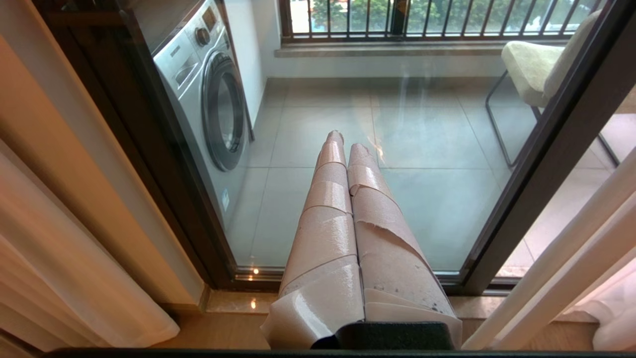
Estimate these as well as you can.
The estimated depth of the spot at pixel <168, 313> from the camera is 113.7 centimetres.
